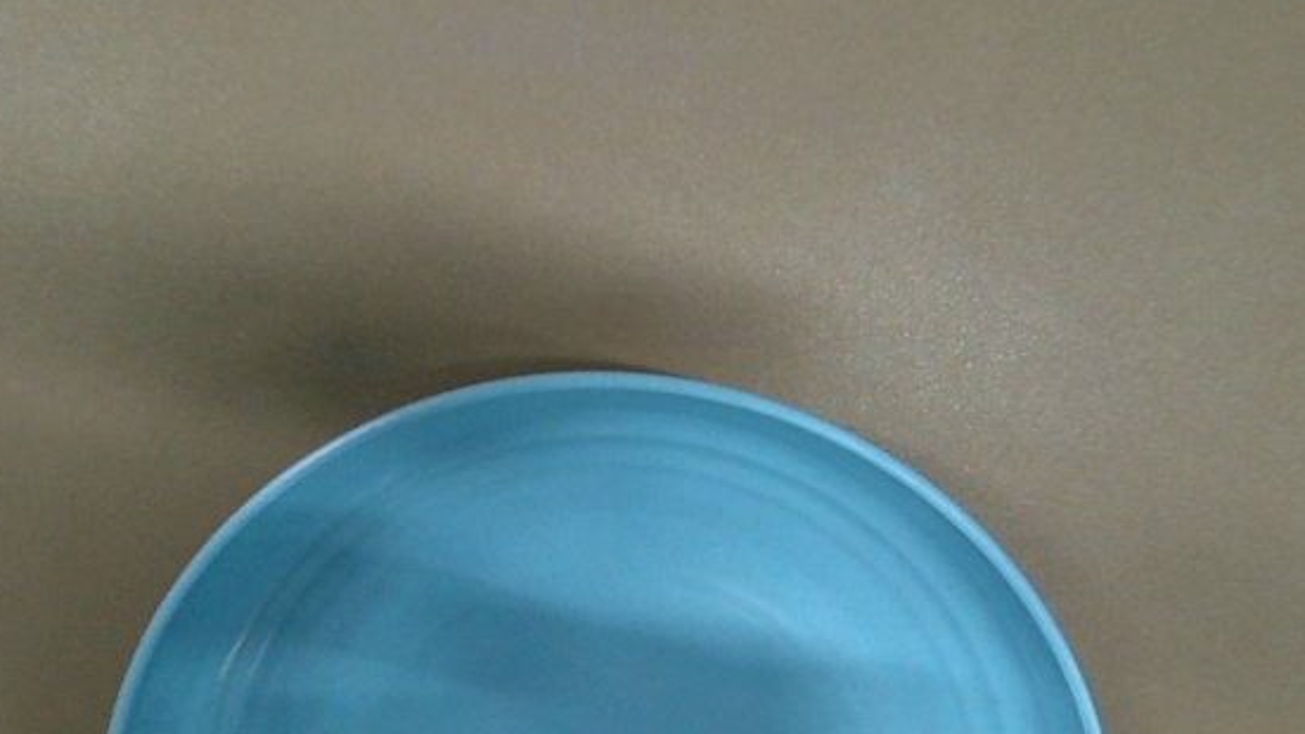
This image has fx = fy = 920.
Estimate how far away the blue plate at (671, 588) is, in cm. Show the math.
Real size ≈ 18.1 cm
Edges: (119, 704), (1090, 704)
Size in the image = 1090 − 119 = 971 px
Depth = focal length × real size / size in the image = 920 × 18.1 / 971 = 17.1 cm
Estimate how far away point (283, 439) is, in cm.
18.8
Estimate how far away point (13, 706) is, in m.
0.196
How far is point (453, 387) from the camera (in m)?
0.186
